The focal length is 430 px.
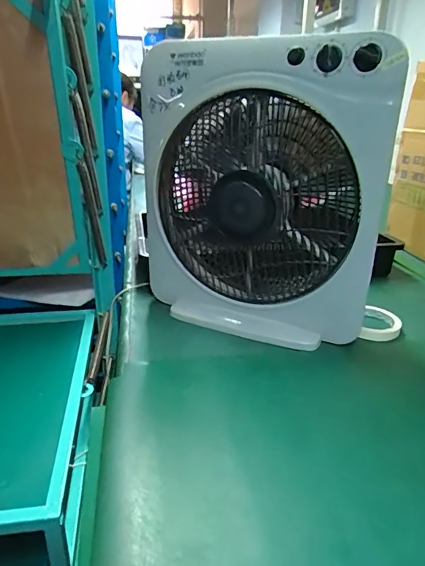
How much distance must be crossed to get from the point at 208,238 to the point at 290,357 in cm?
22.7

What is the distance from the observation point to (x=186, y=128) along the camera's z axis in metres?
0.652

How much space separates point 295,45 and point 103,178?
1.629 feet

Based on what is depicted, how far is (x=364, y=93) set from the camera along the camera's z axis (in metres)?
0.524

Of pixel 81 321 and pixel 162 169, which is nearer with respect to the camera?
pixel 162 169

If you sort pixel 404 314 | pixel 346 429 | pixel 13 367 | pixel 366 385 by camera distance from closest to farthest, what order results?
pixel 346 429, pixel 366 385, pixel 404 314, pixel 13 367

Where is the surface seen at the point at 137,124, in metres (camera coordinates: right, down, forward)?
(-0.346, -0.733, 1.977)

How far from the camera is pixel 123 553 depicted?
1.164 feet

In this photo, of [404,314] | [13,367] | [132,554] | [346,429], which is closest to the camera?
[132,554]

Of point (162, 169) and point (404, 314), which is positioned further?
point (404, 314)

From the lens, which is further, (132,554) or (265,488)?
(265,488)

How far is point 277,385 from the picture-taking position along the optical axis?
1.867 ft

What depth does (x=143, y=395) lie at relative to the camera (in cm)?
54.8

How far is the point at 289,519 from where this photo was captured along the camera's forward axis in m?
0.390

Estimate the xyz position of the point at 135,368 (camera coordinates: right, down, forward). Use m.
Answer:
(-0.108, 0.120, 0.597)

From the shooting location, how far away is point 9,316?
0.975 metres

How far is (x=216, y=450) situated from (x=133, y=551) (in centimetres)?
13.7

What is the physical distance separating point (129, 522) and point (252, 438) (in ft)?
0.527

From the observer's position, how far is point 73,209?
2.770 feet

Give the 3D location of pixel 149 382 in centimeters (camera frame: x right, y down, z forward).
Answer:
(-8.5, 13.4, 57.3)

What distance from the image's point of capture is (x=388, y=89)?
50.4 cm

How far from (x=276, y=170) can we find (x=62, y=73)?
39.2 centimetres

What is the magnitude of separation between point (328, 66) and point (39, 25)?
437mm
